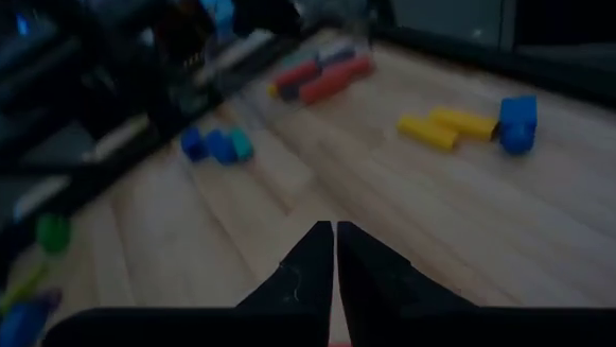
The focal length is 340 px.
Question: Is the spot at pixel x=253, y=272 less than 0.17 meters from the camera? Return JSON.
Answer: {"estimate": false}

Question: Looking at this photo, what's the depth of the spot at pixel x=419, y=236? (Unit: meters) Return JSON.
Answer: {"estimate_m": 0.344}

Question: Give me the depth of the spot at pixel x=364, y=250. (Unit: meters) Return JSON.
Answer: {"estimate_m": 0.083}

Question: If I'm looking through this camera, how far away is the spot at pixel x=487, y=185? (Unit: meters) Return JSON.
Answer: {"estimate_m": 0.353}

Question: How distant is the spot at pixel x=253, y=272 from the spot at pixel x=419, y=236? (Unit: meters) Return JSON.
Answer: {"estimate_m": 0.183}

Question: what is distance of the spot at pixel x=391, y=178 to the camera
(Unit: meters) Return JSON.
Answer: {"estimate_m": 0.402}

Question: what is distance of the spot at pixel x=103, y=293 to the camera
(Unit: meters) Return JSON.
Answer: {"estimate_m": 0.450}

